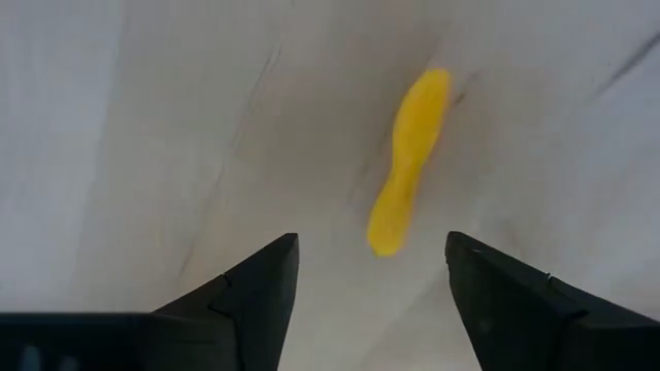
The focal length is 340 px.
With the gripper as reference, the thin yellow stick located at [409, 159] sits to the right.
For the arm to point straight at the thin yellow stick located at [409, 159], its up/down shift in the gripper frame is 2 cm up.
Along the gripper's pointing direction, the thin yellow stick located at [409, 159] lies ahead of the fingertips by 3 cm.
